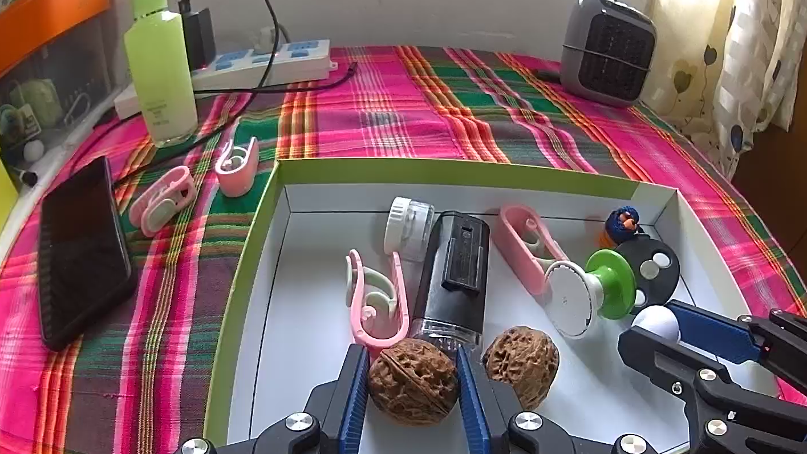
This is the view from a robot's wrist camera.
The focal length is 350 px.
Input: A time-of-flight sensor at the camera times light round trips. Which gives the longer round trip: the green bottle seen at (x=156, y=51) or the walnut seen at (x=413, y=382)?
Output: the green bottle
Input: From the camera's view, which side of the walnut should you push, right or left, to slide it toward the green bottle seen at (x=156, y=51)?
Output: right
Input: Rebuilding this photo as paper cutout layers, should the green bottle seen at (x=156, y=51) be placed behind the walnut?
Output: yes
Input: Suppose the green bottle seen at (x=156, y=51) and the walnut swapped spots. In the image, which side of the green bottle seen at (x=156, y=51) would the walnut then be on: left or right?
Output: left
